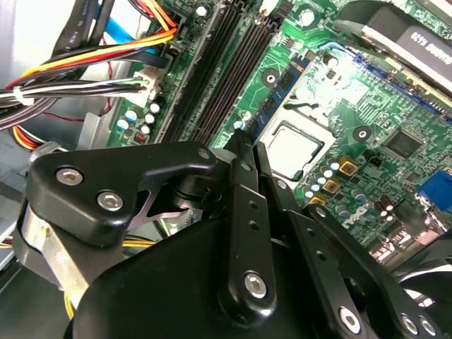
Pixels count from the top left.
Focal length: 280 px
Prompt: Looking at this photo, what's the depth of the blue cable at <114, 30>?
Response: 134 mm

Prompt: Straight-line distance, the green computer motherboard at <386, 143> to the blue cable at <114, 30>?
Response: 183 mm

